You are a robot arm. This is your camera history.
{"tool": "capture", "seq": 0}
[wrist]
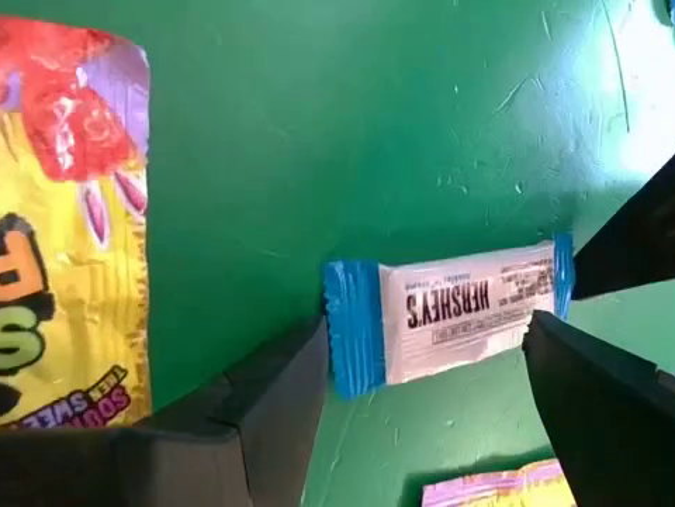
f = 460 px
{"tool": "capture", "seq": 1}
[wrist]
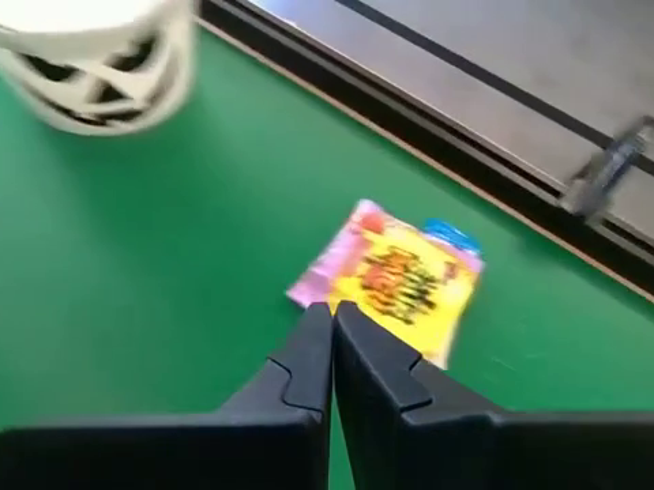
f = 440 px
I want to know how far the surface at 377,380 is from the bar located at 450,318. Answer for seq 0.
The distance from the surface at 377,380 to the bar located at 450,318 is 26 millimeters.
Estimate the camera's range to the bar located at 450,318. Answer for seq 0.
The camera is separated from the bar located at 450,318 by 123 millimeters.
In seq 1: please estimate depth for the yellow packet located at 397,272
The distance between the camera and the yellow packet located at 397,272 comes out to 238 millimeters.
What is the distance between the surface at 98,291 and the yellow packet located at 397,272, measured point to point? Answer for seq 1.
Taking depth into account, the surface at 98,291 and the yellow packet located at 397,272 are 157 millimeters apart.
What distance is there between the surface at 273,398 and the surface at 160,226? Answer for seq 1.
The distance from the surface at 273,398 to the surface at 160,226 is 206 millimeters.
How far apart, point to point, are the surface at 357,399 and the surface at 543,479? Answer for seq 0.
The estimated distance from the surface at 543,479 to the surface at 357,399 is 88 millimeters.
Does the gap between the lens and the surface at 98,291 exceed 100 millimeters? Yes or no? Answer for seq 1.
yes
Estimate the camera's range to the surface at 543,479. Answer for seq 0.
Looking through the camera, the surface at 543,479 is about 155 millimeters away.
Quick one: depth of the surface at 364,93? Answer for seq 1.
The z-distance from the camera to the surface at 364,93 is 301 millimeters.
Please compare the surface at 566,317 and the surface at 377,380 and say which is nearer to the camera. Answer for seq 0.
Of the surface at 566,317 and the surface at 377,380, the camera is closer to the surface at 377,380.
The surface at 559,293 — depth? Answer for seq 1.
The surface at 559,293 lies at roughly 264 millimeters from the camera.
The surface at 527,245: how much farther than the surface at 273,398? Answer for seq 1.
Depth-wise, the surface at 527,245 exceeds the surface at 273,398 by 216 millimeters.
